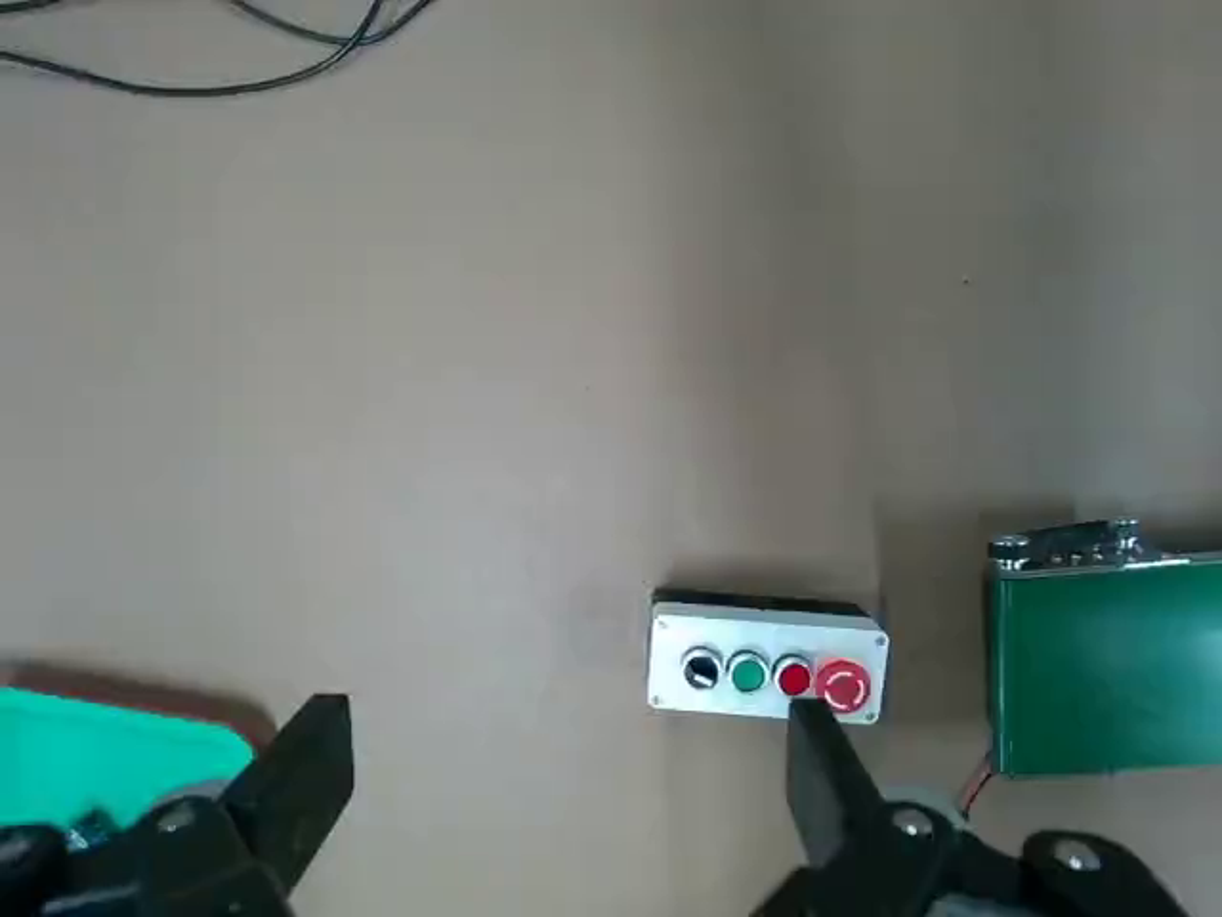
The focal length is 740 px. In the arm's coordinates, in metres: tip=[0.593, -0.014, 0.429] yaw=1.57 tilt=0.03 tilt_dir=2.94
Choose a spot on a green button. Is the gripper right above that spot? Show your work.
Green button: at (749, 673)
Spot straight below the gripper: (609, 480)
Gap right in the picture ~ 0.099 m
Gap up in the picture ~ -0.130 m
Picture right, in the arm's axes = (cos(yaw), sin(yaw)) = (cos(1.57), sin(1.57)) = (0.001, 1.000)
Picture up, in the arm's axes = (-sin(yaw), cos(yaw)) = (-1.000, 0.001)
Move = gap right * picture right + gap up * picture up = 0.099 * (0.001, 1.000) + (-0.130) * (-1.000, 0.001) = (0.130, 0.099) m
Goal = tip + move = (0.593, -0.014) + (0.130, 0.099) = (0.723, 0.085) m
Length of the move = sqrt(0.130**2 + 0.099**2) = 0.163 m
Lined up (within 0.02 m)? 0.163 >= 0.02, so no
